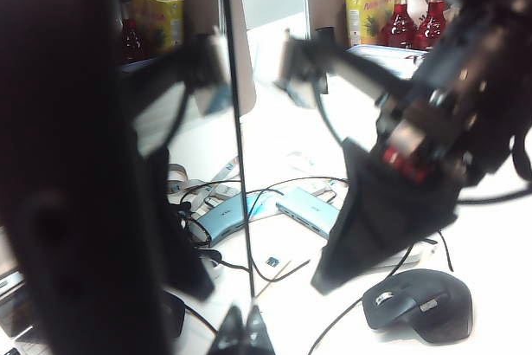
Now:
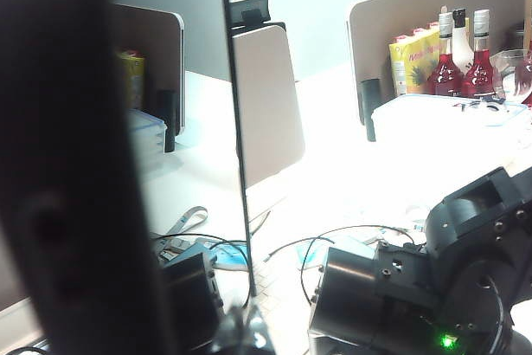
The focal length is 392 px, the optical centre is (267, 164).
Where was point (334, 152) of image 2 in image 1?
[286, 104]
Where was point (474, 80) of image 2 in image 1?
[427, 32]
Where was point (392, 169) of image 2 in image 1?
[343, 121]
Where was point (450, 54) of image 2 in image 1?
[405, 4]
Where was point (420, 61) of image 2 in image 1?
[375, 10]
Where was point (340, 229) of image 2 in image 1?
[290, 181]
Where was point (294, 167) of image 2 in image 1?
[245, 119]
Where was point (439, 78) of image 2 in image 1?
[393, 29]
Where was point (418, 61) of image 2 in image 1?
[373, 10]
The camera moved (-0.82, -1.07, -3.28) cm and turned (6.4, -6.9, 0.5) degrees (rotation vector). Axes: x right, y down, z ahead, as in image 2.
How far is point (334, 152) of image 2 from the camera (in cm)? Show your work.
In image 1: (286, 104)
Lens distortion: small
Corrected for the turn = (286, 104) rotated by (-6.4, 6.9, -0.5) degrees = (333, 147)
Parallax in y = 147 - 152 = -5 px, too small to triangulate
Depth by eye ≈ 104.9 cm
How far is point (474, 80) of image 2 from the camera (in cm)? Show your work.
In image 1: (427, 32)
Lens distortion: small
Corrected for the turn = (427, 32) rotated by (-6.4, 6.9, -0.5) degrees = (478, 71)
Parallax in y = 71 - 80 = -9 px, too small to triangulate
Depth by eye ≈ 98.7 cm
